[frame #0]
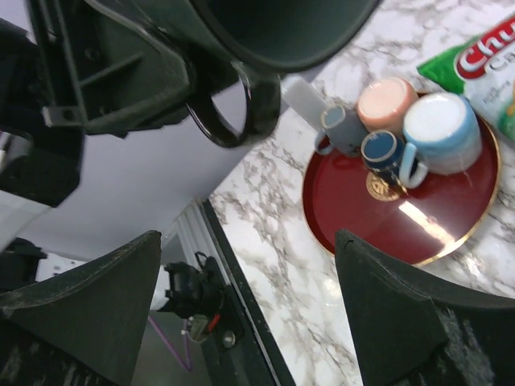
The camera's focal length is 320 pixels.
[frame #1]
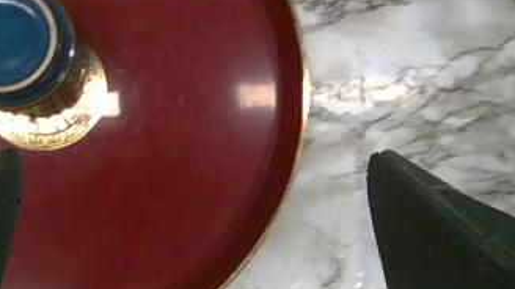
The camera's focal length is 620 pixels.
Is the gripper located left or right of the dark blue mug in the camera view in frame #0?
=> left
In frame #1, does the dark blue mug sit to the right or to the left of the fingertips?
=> left
